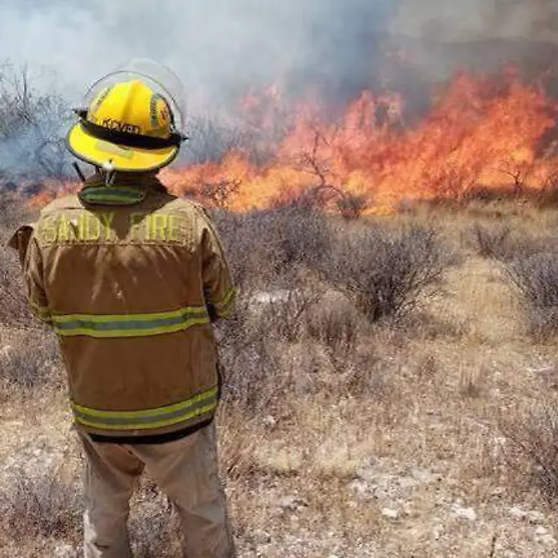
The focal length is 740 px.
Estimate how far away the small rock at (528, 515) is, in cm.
354.5
